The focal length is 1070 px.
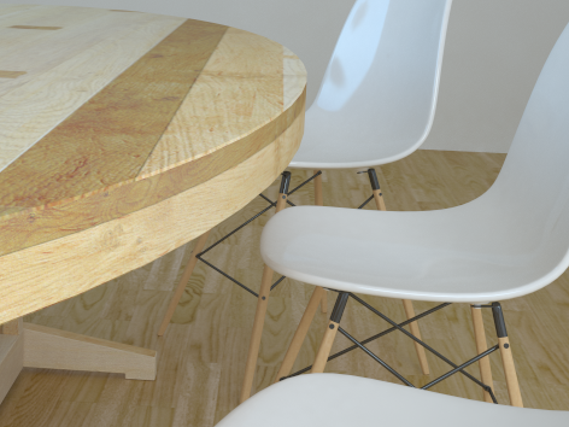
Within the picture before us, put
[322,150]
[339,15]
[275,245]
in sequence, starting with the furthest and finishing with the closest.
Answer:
[339,15], [322,150], [275,245]

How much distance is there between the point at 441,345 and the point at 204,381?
1.95 ft

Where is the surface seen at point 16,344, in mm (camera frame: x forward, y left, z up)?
(2115, 533, -260)

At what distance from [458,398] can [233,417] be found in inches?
8.8

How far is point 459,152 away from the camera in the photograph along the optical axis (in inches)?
189

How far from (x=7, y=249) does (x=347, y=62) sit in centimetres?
189

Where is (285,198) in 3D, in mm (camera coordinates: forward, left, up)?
(2146, 0, 31)

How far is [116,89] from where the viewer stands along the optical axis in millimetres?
1153

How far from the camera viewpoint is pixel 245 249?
3.16 meters

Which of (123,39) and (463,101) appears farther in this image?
(463,101)

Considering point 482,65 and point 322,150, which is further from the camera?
point 482,65

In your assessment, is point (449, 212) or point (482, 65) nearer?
point (449, 212)

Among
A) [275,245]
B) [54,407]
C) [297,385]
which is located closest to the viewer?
[297,385]

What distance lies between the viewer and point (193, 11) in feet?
15.4

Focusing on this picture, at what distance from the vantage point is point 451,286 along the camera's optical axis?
4.68ft

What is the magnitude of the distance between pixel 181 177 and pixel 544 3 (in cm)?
416

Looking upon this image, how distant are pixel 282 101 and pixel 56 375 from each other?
4.11ft

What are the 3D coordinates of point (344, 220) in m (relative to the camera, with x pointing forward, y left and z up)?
(1.69, -0.09, -0.01)

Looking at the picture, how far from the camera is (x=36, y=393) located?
211 cm

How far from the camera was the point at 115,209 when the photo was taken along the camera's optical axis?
72cm

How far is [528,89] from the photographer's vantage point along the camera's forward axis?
15.7 ft

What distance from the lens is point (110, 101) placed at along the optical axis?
1068 millimetres

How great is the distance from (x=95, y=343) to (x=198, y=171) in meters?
1.43
